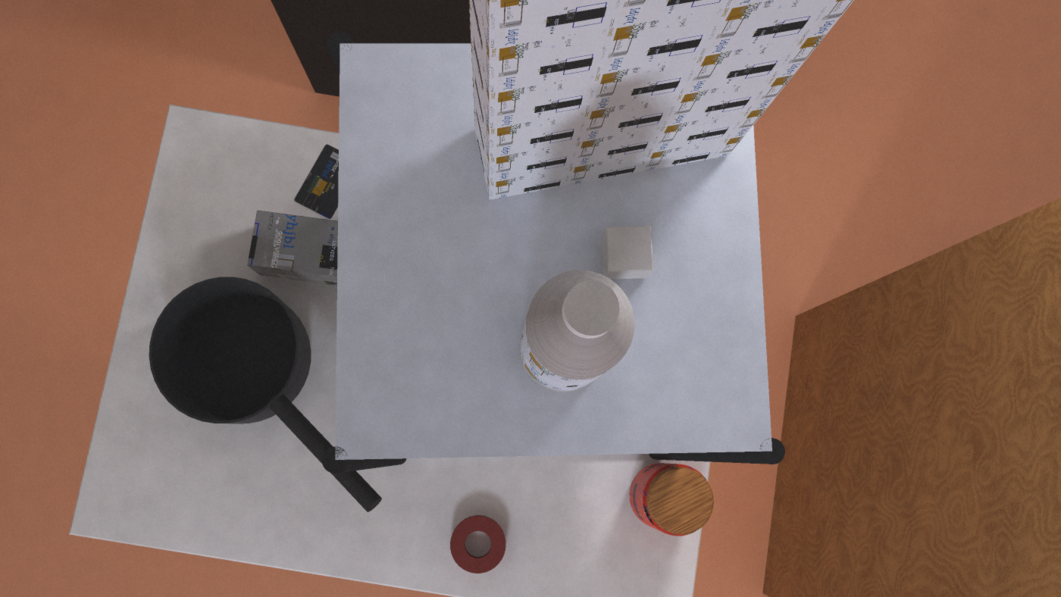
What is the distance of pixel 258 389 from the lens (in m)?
1.201

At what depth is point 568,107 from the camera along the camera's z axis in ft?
1.856

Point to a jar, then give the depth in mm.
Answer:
[671, 498], 1074 mm

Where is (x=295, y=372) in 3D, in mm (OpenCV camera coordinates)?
(-272, 86, 1124)

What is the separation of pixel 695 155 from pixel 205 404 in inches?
29.16

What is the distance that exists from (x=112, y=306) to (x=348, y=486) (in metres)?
1.137

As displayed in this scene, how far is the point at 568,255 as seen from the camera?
73.2cm

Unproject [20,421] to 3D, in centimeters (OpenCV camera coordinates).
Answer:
(-102.0, 24.6, 194.3)

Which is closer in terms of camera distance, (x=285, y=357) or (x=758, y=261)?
(x=758, y=261)

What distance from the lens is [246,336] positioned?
47.68 inches

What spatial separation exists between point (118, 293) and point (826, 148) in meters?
1.523

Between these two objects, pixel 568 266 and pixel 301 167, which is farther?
pixel 301 167

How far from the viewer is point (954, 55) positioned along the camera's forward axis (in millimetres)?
2151

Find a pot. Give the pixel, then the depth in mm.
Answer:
(239,363), 1205 mm

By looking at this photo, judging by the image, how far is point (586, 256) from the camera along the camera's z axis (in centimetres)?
73.3

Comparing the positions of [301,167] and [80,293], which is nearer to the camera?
[301,167]

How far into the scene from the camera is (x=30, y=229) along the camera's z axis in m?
2.004

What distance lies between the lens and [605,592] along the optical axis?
3.887 ft

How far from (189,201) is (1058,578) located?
108.1 centimetres
